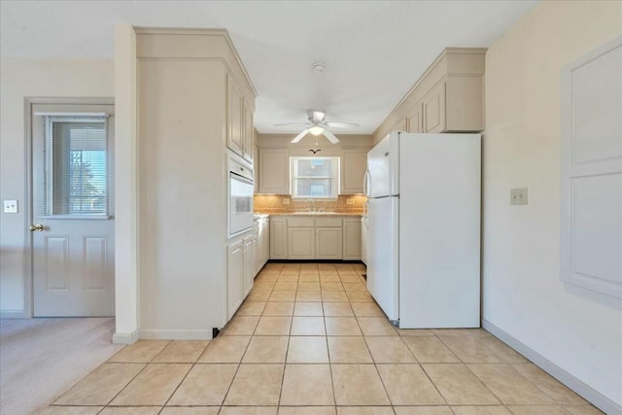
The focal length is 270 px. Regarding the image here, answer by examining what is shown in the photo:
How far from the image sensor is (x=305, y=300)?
3025 millimetres

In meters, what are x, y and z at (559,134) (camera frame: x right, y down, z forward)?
(1.54, -0.45, 1.66)

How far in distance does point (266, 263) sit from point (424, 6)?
4.18m

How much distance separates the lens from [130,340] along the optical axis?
2.06m

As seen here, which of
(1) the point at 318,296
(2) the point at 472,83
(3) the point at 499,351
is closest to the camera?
(3) the point at 499,351

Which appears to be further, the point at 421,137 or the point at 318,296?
the point at 318,296

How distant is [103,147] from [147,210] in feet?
3.22

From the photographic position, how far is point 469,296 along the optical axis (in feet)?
7.71

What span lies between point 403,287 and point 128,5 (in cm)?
297

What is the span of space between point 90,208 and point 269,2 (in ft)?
7.87

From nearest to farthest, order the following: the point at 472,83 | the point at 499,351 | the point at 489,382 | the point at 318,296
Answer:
the point at 489,382
the point at 499,351
the point at 472,83
the point at 318,296

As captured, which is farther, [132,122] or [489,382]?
[132,122]

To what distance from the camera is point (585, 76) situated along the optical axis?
4.84ft

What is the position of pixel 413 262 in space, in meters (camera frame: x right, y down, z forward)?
(0.89, 0.48, 2.34)

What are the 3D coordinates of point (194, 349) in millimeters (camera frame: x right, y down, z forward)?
(-867, 1059, 2004)

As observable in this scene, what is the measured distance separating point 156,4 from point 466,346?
333 centimetres

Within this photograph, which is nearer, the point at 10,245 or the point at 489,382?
the point at 489,382

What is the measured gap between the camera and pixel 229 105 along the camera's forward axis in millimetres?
2285

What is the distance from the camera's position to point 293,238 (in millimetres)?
4945

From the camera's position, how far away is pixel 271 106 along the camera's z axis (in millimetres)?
3695

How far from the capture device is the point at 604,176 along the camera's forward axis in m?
1.38

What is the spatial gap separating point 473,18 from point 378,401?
8.63 feet

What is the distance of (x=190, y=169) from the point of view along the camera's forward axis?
2.15 meters
